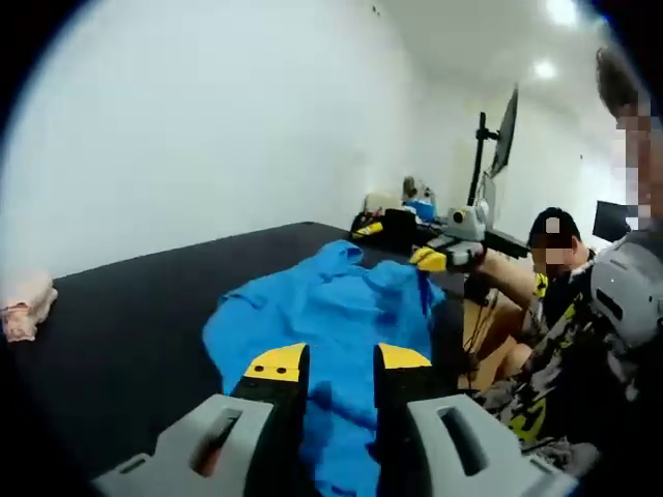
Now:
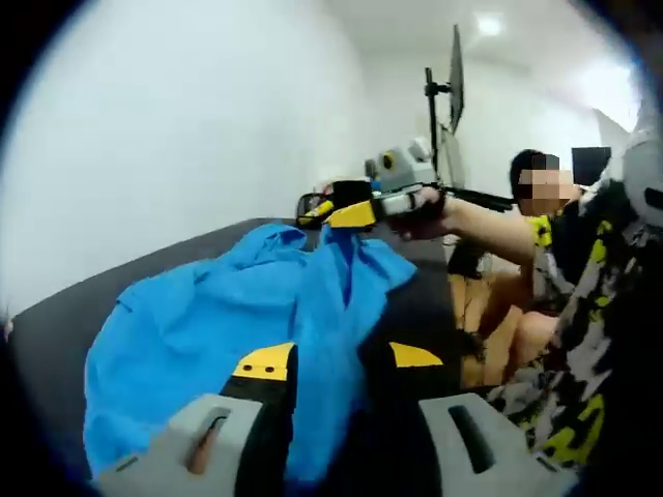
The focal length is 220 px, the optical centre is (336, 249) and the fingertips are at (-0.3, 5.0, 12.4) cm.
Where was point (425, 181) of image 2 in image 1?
[479, 239]
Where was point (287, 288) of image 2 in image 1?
[366, 299]
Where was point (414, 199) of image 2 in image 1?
[471, 254]
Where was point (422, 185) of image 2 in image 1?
[477, 242]
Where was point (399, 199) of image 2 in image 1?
[464, 255]
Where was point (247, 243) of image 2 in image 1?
[327, 257]
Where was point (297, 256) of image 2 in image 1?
[360, 272]
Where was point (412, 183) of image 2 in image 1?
[471, 240]
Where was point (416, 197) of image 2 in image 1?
[472, 251]
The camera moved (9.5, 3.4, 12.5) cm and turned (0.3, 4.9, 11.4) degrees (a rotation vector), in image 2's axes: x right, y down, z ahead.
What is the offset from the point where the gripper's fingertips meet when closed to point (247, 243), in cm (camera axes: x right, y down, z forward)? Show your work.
Same point in image 1: (327, 257)
Lens distortion: too large to triangulate
Estimated depth ~ 34.1 cm
Right of the camera ~ -14.7 cm
Down from the camera ~ -0.9 cm
From the fingertips = (right, down, depth) - fingertips = (-14.7, -0.9, 34.1) - (-0.3, 5.0, 12.4) = (-14.4, -5.9, 21.7) cm
Would closing now pinch that exact spot? no
